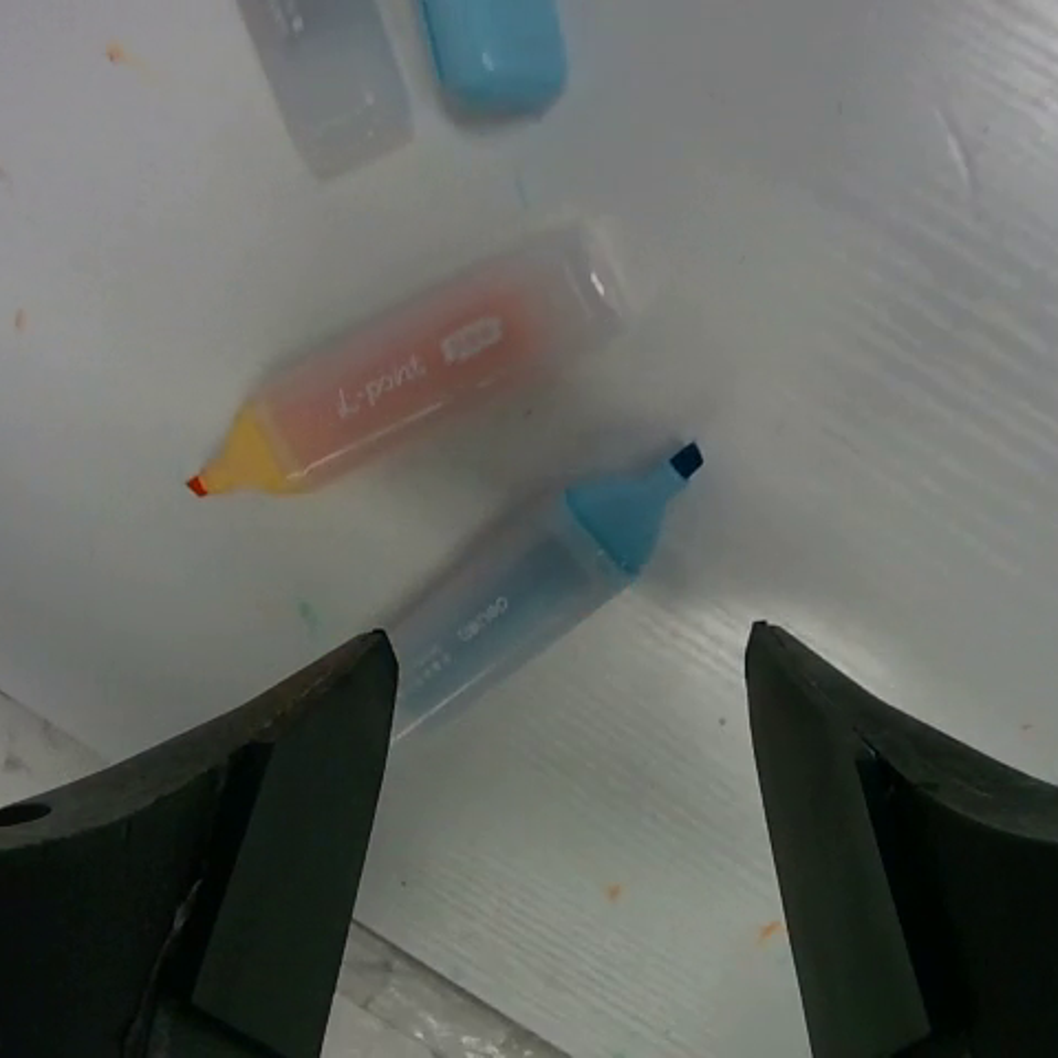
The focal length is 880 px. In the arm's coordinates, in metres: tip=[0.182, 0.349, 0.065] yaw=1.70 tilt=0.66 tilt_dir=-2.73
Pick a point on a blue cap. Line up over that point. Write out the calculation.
Blue cap: pixel (618, 508)
Where the gripper would land: (606, 593)
Error right in the image ≈ 0.003 m
Error up in the image ≈ 0.019 m
Image right, in the arm's axes = (cos(yaw), sin(yaw)) = (cos(1.70), sin(1.70)) = (-0.129, 0.992)
Image up, in the arm's axes = (-sin(yaw), cos(yaw)) = (-0.992, -0.129)
Move = error right · image right + error up · image up = 0.003 · (-0.129, 0.992) + 0.019 · (-0.992, -0.129) = (-0.019, 0.001) m
Target = tip + move = (0.182, 0.349) + (-0.019, 0.001) = (0.163, 0.350) m
Distance to move = √((-0.019)² + 0.001²) = 0.019 m
Lined up before moving (within 0.02 m)? 0.019 < 0.02, so yes
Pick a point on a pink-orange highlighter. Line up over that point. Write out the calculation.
Pink-orange highlighter: pixel (538, 303)
Where the gripper would land: (606, 593)
Error right in the image ≈ -0.012 m
Error up in the image ≈ 0.058 m
Image right, in the arm's axes = (cos(yaw), sin(yaw)) = (cos(1.70), sin(1.70)) = (-0.129, 0.992)
Image up, in the arm's axes = (-sin(yaw), cos(yaw)) = (-0.992, -0.129)
Move = error right · image right + error up · image up = -0.012 · (-0.129, 0.992) + 0.058 · (-0.992, -0.129) = (-0.056, -0.019) m
Target = tip + move = (0.182, 0.349) + (-0.056, -0.019) = (0.126, 0.330) m
Distance to move = √((-0.056)² + (-0.019)²) = 0.059 m
Lined up before moving (within 0.02 m)? 0.059 ≥ 0.02, so no
